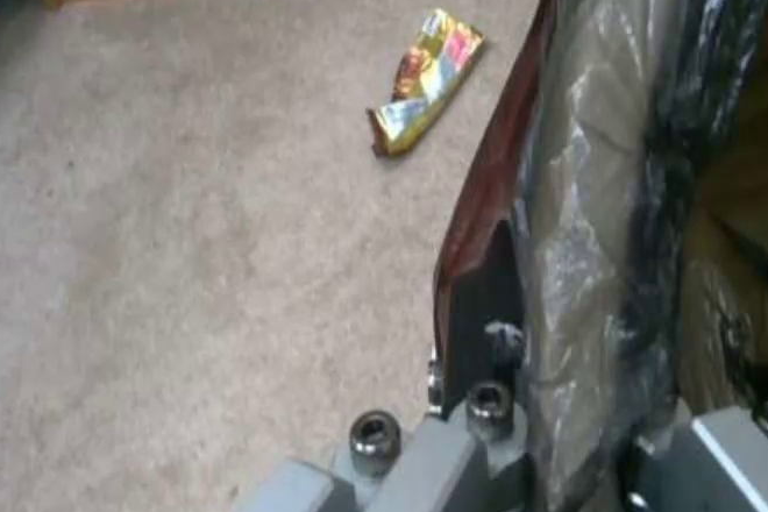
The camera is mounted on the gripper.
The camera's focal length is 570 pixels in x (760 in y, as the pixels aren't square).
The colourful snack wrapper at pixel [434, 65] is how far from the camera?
26.5 inches or so.
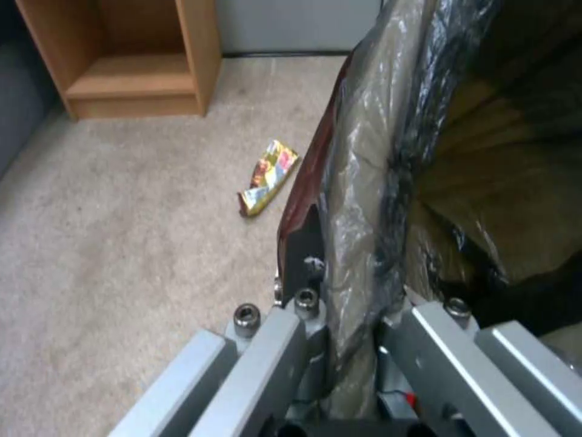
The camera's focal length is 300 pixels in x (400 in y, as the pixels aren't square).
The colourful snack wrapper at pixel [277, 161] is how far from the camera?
27.6 inches or so.
